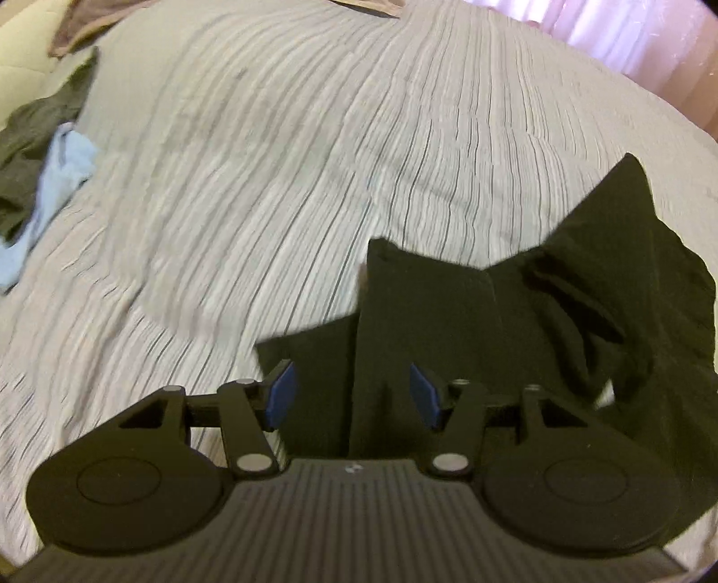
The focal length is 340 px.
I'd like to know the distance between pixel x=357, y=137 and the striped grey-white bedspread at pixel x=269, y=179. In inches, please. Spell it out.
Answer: Four inches
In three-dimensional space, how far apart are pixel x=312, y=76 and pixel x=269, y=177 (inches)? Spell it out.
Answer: Five inches
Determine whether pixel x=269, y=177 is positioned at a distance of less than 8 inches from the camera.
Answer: Nope
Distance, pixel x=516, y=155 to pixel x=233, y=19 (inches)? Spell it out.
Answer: Sixteen inches
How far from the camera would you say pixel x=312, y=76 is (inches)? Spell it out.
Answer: Twelve inches
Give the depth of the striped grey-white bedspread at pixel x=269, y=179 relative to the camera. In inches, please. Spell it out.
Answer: Eleven inches
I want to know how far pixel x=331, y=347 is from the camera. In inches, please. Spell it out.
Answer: Nine inches
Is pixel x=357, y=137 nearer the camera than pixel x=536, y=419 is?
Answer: Nope
